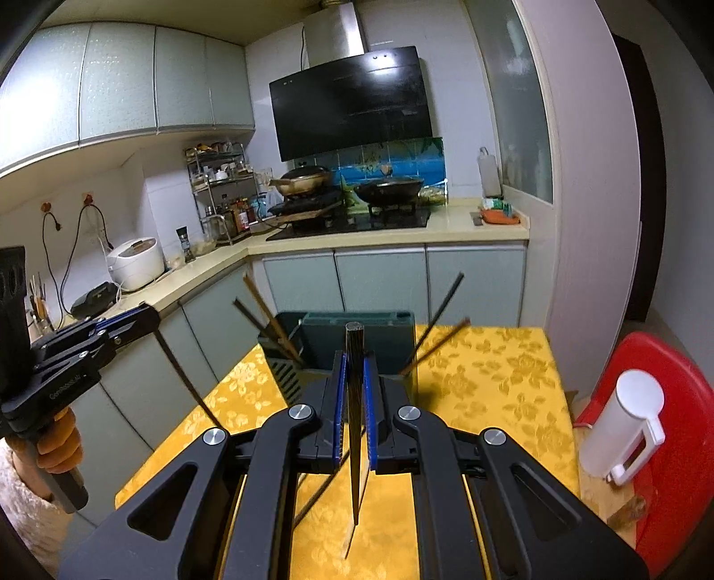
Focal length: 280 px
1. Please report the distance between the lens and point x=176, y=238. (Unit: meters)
1.191
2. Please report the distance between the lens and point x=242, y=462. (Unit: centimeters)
6.2
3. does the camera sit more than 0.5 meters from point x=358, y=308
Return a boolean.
true
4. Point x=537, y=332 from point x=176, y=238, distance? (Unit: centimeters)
153.1
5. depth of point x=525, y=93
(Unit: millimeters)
553
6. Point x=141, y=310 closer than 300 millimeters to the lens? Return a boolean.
true
